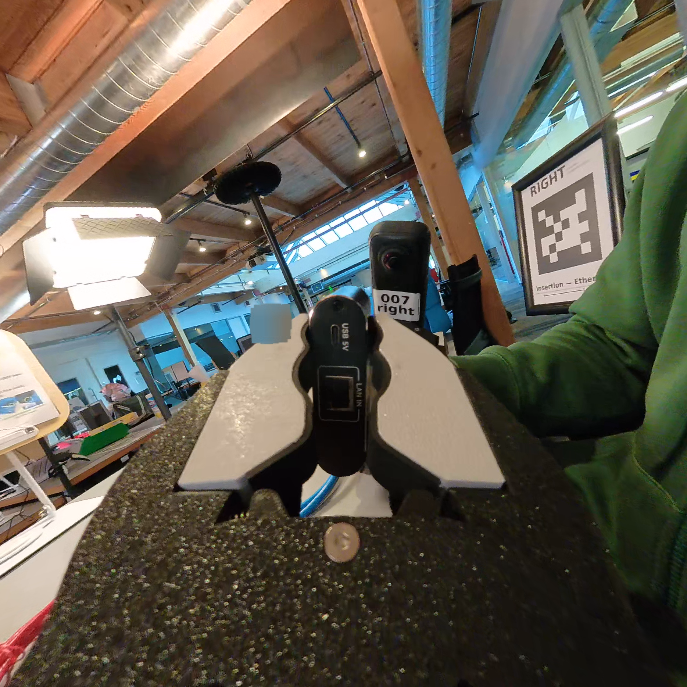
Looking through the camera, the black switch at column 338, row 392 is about 11.6 cm away.
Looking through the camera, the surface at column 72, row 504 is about 55.9 cm away.
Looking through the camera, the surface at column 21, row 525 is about 122.3 cm away.
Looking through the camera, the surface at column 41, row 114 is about 221.5 cm away.
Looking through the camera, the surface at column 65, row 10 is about 188.8 cm away.
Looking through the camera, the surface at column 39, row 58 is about 209.2 cm away.
